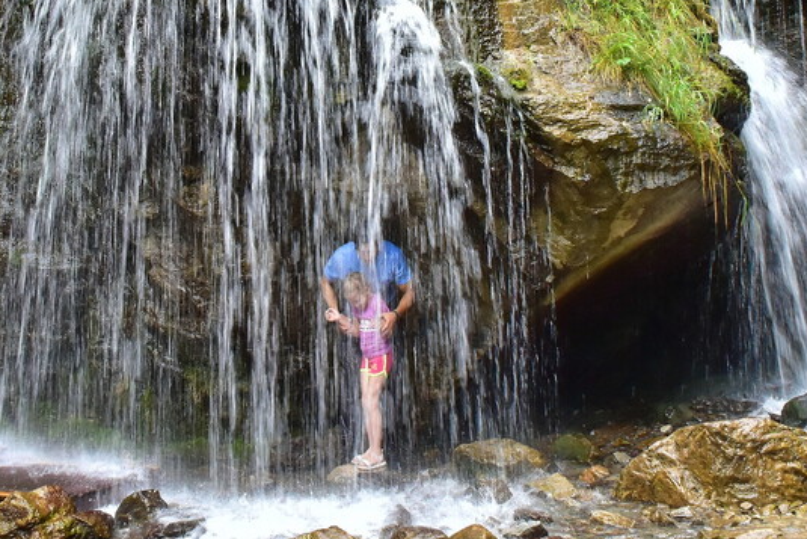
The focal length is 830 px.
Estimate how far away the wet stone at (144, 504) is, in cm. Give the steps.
Edges: (114, 514), (166, 503)
Actual size ≈ 34.8 cm
Size in pixels = √((166 - 114)² + (514 - 503)²) = 53 px
Distance from the camera = focal length · actual size / size in pixels = 830 · 34.8 / 53 = 545.0 cm
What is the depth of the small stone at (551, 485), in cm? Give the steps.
Edges: (533, 479), (574, 498)
Actual size ≈ 31.2 cm
Size in pixels = √((574 - 533)² + (498 - 479)²) = 45 px
Distance from the camera = focal length · actual size / size in pixels = 830 · 31.2 / 45 = 575.5 cm
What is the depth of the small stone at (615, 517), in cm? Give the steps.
Edges: (590, 514), (635, 524)
Actual size ≈ 28.2 cm
Size in pixels = √((635 - 590)² + (524 - 514)²) = 46 px
Distance from the camera = focal length · actual size / size in pixels = 830 · 28.2 / 46 = 508.8 cm
